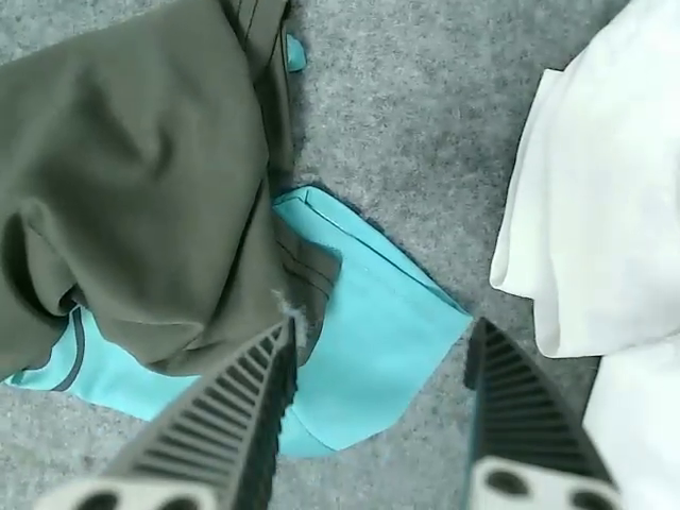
Input: So how far away from us is the spot at [311, 438] in this picture? Round it.
Output: Approximately 23cm
Input: Measure the straight-line distance from the spot at [560, 413] to the spot at [233, 187]. Round it.
Output: Approximately 14cm
Input: Depth estimate for the spot at [447, 325], please. Round it.
Output: Approximately 24cm
Input: Could you tell me how far apart the spot at [447, 325] and the spot at [125, 296] really are? Round it.
Output: Approximately 15cm
Input: At what distance from the camera does the spot at [125, 296] appear? Round it.
Output: Approximately 18cm
Input: Estimate how far from the lens the spot at [146, 411] is. Round it.
Output: Approximately 24cm
